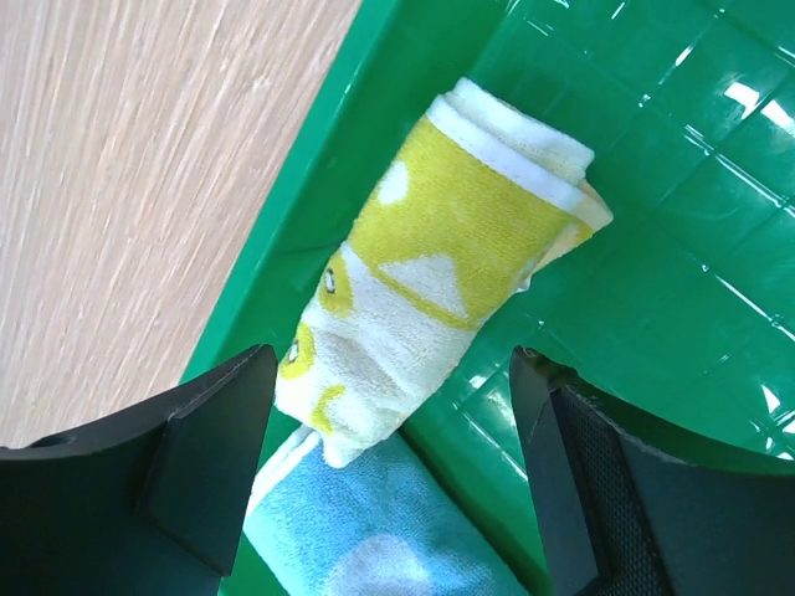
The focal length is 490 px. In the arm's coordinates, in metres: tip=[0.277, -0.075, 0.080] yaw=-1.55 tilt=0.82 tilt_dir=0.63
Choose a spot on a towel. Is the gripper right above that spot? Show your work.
Towel: at (481, 199)
Spot straight below the gripper: (407, 346)
Offset right in the image ≈ 0.025 m
Offset up in the image ≈ 0.048 m
Image right, in the arm's axes = (cos(yaw), sin(yaw)) = (cos(-1.55), sin(-1.55)) = (0.021, -1.000)
Image up, in the arm's axes = (-sin(yaw), cos(yaw)) = (1.000, 0.021)
Move = offset right × image right + offset up × image up = 0.025 × (0.021, -1.000) + 0.048 × (1.000, 0.021) = (0.049, -0.024) m
Target = tip + move = (0.277, -0.075) + (0.049, -0.024) = (0.326, -0.099) m
Distance to move = √(0.049² + (-0.024)²) = 0.055 m
Lined up (within 0.02 m)? 0.055 ≥ 0.02, so no
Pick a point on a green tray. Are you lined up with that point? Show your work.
Green tray: at (668, 311)
Spot straight below the gripper: (407, 346)
Offset right in the image ≈ 0.071 m
Offset up in the image ≈ 0.010 m
Image right, in the arm's axes = (cos(yaw), sin(yaw)) = (cos(-1.55), sin(-1.55)) = (0.021, -1.000)
Image up, in the arm's axes = (-sin(yaw), cos(yaw)) = (1.000, 0.021)
Move = offset right × image right + offset up × image up = 0.071 × (0.021, -1.000) + 0.010 × (1.000, 0.021) = (0.011, -0.071) m
Target = tip + move = (0.277, -0.075) + (0.011, -0.071) = (0.288, -0.146) m
Distance to move = √(0.011² + (-0.071)²) = 0.072 m
Lined up (within 0.02 m)? 0.072 ≥ 0.02, so no
